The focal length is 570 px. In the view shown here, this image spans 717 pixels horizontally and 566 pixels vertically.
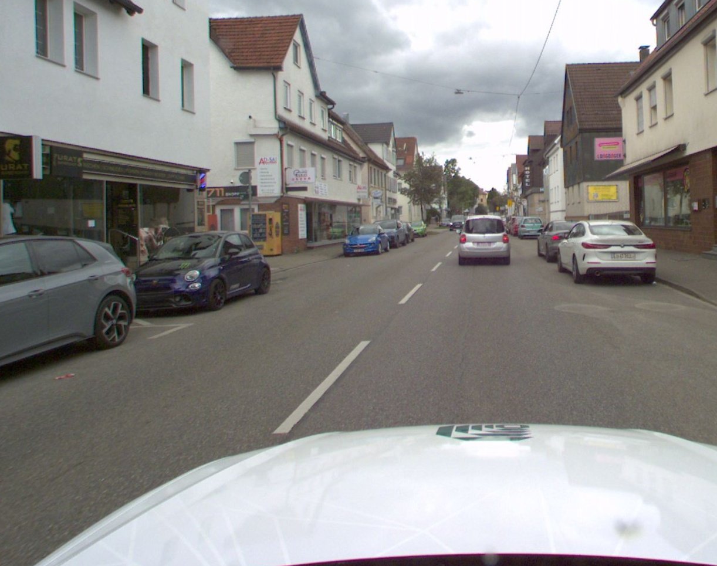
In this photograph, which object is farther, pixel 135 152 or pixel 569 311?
pixel 135 152

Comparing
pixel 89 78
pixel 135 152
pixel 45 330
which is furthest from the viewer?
pixel 135 152

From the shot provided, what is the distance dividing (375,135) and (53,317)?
51089 mm

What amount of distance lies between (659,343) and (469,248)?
10791 millimetres

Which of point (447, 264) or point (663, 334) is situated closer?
point (663, 334)

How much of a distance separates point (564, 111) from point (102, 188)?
34.7 meters

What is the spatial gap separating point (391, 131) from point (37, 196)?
40.9 meters

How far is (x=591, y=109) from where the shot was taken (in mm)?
34670

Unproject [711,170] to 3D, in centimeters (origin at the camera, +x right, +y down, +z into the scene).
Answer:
(1000, -306, 1427)

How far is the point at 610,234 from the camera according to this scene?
38.0ft

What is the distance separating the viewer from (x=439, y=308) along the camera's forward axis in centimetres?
946

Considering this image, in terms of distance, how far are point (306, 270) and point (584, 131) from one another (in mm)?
23322

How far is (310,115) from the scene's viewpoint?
3141 centimetres

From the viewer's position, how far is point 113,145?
15.3 m

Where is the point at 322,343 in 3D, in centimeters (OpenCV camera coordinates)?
(-37, 73, 754)

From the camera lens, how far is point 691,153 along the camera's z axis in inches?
619

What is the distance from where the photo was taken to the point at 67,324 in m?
7.72

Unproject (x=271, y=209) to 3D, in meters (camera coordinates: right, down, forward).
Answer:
(-3.66, -3.39, 27.15)

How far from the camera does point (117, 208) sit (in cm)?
1916

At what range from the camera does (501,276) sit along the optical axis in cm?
1411

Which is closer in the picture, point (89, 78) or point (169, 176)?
point (89, 78)

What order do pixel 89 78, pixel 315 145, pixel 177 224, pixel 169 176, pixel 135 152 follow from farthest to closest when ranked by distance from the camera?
pixel 315 145 > pixel 177 224 > pixel 169 176 > pixel 135 152 > pixel 89 78

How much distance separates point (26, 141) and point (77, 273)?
617cm
